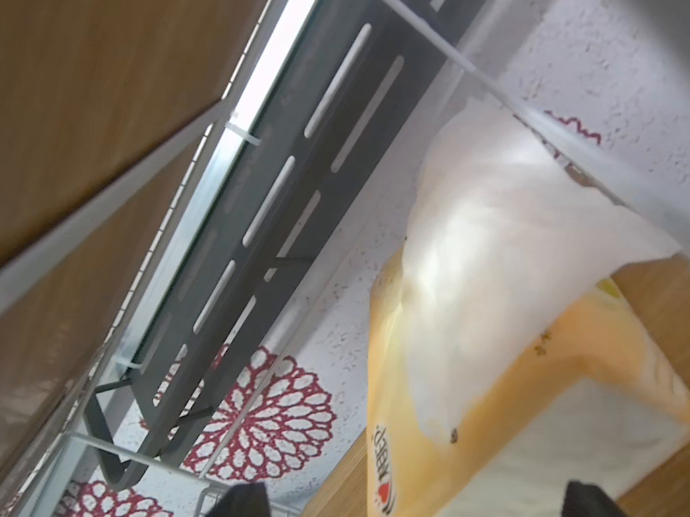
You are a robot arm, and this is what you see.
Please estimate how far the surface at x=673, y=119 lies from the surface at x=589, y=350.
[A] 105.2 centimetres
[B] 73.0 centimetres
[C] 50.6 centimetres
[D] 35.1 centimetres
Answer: D
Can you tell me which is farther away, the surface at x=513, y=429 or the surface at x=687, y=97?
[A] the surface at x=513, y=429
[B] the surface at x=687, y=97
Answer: B
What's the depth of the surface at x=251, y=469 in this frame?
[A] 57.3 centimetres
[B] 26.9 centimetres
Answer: A
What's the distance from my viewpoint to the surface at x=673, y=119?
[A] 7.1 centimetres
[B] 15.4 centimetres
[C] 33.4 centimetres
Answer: C
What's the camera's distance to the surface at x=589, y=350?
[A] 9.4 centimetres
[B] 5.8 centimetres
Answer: A
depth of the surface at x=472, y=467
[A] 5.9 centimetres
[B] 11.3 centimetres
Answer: B
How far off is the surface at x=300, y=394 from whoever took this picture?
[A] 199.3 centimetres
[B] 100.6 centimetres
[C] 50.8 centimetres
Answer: C
